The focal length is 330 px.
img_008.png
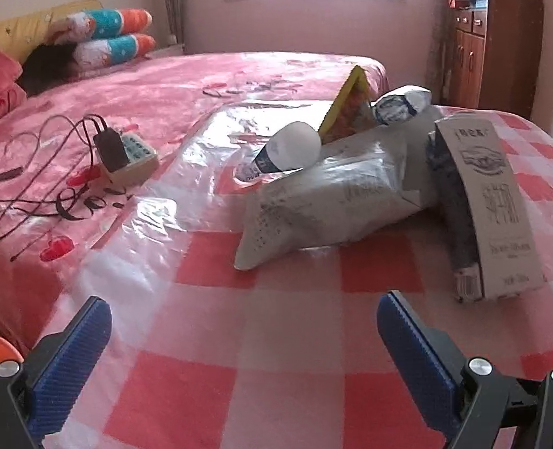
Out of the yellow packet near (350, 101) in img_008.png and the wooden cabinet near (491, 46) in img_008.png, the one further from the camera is the wooden cabinet.
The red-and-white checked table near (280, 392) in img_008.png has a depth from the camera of 0.150 metres.
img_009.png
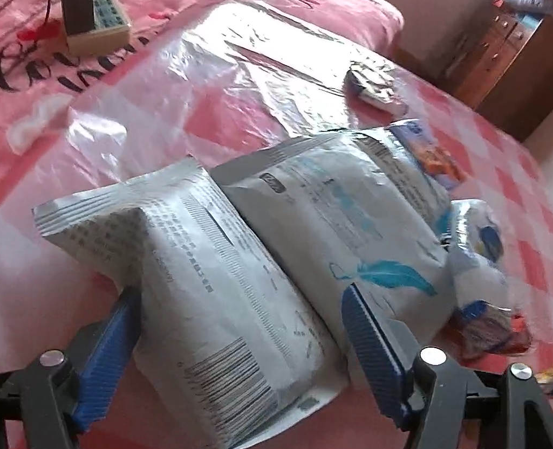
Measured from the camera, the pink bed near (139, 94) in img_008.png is 1.020 metres away.
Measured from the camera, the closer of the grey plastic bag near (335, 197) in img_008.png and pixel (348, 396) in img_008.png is pixel (348, 396) in img_008.png.
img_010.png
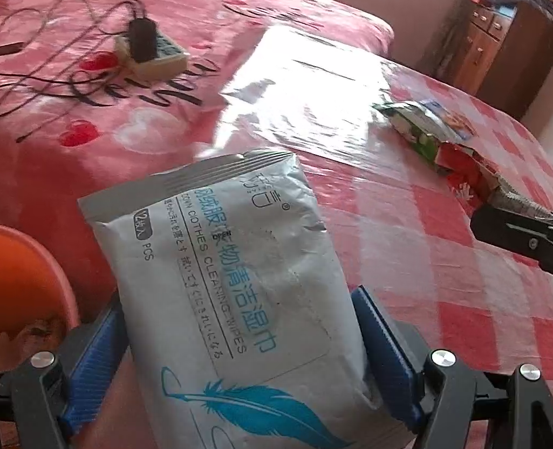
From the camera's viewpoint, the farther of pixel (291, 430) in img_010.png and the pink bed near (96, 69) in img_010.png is the pink bed near (96, 69) in img_010.png.
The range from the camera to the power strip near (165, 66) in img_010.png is 0.472 metres.
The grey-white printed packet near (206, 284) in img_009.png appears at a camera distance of 0.111 metres.
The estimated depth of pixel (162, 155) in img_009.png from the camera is 0.180 metres.
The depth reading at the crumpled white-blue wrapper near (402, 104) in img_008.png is 0.237 metres.
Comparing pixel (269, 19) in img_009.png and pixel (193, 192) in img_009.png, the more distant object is pixel (269, 19) in img_009.png.
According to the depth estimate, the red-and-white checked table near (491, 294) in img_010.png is 0.207 metres from the camera.
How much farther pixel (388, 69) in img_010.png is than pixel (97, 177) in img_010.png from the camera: 0.176 metres.
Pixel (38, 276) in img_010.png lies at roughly 0.229 metres from the camera.
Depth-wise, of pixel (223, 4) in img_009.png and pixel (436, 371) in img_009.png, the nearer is pixel (436, 371) in img_009.png.
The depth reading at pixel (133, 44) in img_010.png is 0.425 metres.
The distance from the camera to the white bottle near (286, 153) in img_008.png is 0.240 metres.
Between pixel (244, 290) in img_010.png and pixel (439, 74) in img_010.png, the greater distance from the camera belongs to pixel (439, 74) in img_010.png.
